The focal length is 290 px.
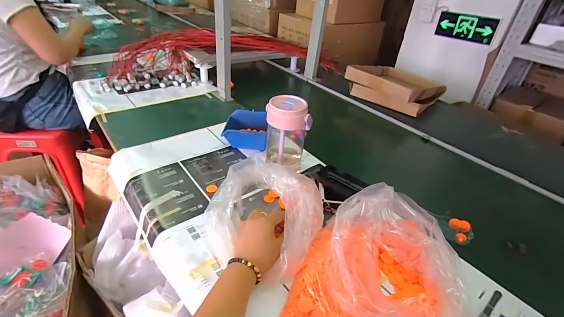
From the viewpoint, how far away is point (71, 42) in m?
1.144

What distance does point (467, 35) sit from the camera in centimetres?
175.5

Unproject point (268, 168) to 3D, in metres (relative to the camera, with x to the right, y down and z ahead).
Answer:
(-0.027, 0.020, 0.584)

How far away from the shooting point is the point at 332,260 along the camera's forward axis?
0.442m

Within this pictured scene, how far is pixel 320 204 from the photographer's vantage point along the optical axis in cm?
53.1

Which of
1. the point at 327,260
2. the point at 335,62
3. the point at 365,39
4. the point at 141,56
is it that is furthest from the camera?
the point at 365,39

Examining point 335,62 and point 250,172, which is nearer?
point 250,172

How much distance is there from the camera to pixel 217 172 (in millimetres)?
672

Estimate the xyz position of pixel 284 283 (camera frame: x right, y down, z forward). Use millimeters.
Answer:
(4, 195, 459)

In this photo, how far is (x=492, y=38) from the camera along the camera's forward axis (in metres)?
1.686

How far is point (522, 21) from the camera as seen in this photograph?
159.0 centimetres

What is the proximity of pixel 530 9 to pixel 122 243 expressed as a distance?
2144 mm

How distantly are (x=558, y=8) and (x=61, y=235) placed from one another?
2.901 meters

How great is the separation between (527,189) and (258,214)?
0.782m

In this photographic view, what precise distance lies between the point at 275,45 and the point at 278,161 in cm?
76.7

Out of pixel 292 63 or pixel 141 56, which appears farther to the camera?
pixel 292 63

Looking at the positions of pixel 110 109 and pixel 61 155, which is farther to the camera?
pixel 61 155

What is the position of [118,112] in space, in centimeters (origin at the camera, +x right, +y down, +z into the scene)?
(-47.6, -13.4, 85.9)

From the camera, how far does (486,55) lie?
172.3cm

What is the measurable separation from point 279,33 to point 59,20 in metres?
1.330

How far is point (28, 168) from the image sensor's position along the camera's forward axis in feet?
3.062

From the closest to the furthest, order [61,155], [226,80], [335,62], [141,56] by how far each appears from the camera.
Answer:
[226,80] < [141,56] < [61,155] < [335,62]

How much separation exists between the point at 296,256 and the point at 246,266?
85 millimetres
